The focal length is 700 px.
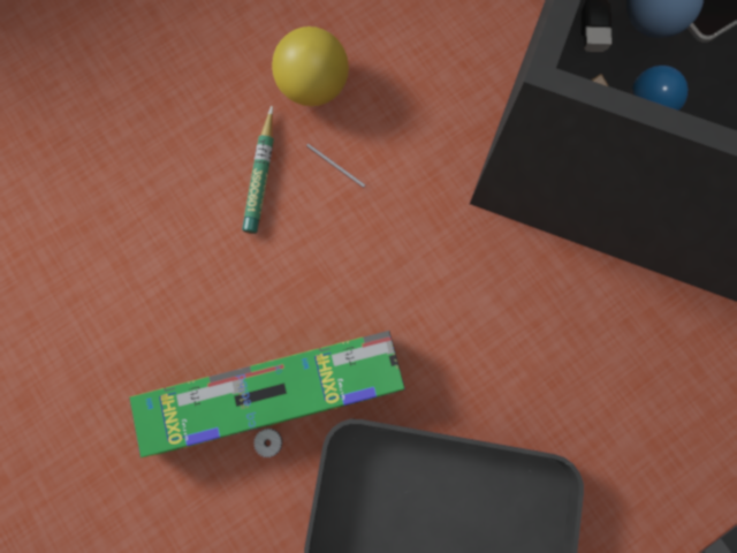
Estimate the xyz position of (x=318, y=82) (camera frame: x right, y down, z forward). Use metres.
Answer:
(-0.040, -0.155, 0.560)

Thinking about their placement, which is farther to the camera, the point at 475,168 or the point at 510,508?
the point at 475,168

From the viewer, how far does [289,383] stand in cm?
52.7

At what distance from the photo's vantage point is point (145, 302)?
578 millimetres

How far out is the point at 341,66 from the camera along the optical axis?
567mm

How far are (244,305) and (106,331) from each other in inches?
4.49

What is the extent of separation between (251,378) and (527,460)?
8.79 inches

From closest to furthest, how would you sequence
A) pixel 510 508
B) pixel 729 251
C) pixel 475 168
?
pixel 729 251 → pixel 510 508 → pixel 475 168

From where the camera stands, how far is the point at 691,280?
0.567 meters

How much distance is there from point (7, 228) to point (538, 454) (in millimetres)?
468

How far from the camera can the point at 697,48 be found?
61.7 cm

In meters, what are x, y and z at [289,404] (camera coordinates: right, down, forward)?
(-0.059, 0.096, 0.524)

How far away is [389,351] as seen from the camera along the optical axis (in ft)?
1.743

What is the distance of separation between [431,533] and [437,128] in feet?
1.088

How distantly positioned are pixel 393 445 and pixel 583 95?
30.4 cm

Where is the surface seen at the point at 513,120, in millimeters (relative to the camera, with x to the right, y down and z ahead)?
(87, -94, 423)

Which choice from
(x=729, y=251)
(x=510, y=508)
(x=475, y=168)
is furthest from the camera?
(x=475, y=168)

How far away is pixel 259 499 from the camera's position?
0.547 metres

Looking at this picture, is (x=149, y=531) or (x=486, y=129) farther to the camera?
(x=486, y=129)

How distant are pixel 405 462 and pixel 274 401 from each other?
114mm

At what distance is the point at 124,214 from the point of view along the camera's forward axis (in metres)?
0.593

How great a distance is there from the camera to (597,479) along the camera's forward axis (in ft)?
1.798

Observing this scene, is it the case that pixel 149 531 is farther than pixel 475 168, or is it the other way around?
pixel 475 168
